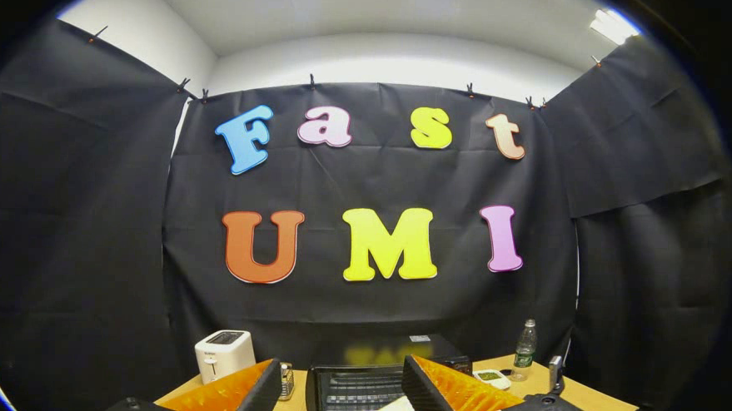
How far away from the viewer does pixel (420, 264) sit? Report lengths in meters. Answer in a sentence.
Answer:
Seen from the camera, pixel (420, 264) lies at a depth of 0.921 m.
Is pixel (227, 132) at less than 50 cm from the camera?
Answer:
no
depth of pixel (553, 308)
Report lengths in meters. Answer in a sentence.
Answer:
Pixel (553, 308) lies at roughly 0.791 m from the camera.
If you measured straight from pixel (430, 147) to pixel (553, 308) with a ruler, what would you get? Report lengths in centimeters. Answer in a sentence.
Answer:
In the real scene, pixel (430, 147) and pixel (553, 308) are separated by 90.7 cm, point to point.
